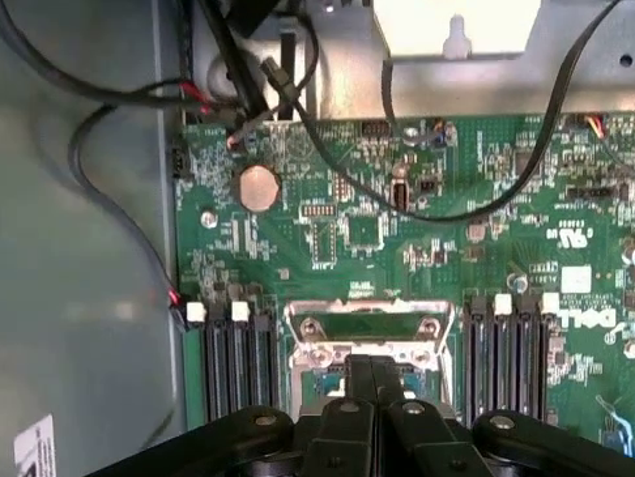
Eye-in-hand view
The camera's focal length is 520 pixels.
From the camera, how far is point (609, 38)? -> Depth: 9.1in.
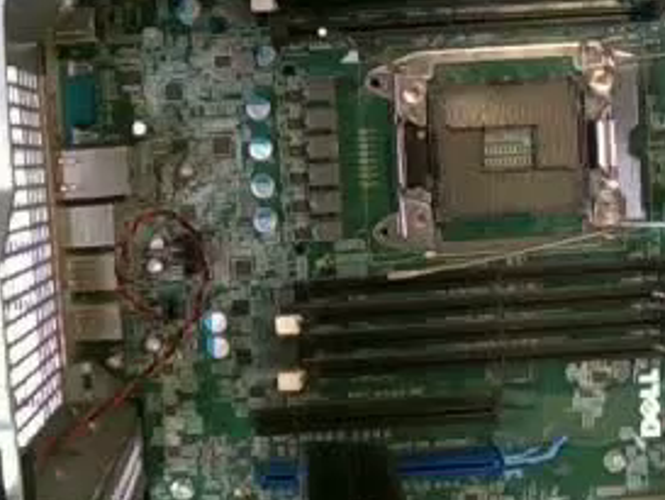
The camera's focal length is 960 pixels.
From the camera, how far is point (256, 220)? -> Depth: 14.0in.
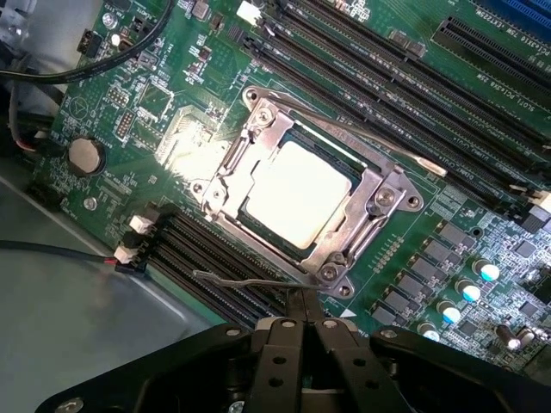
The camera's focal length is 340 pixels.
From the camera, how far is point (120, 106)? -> Depth: 7.3in.
